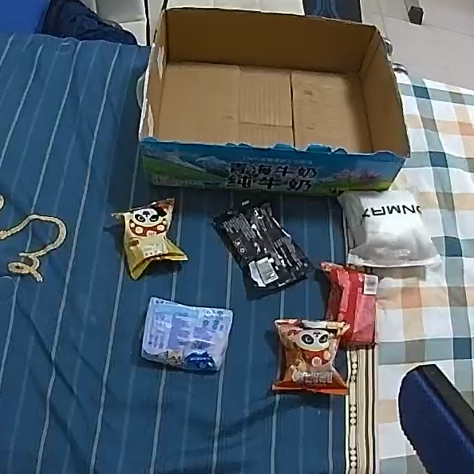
Would it be false to say the white pouch is to the right of the light blue packet at pixel (185, 335) from the camera's view?
Answer:
no
If this photo were flipped left to right, which half would the white pouch appear in, left or right?
Answer:
left
Which side edge, left or right, would the yellow panda bag at pixel (148, 235) leave the frame through if it took the shortest horizontal path out?
Answer:
left
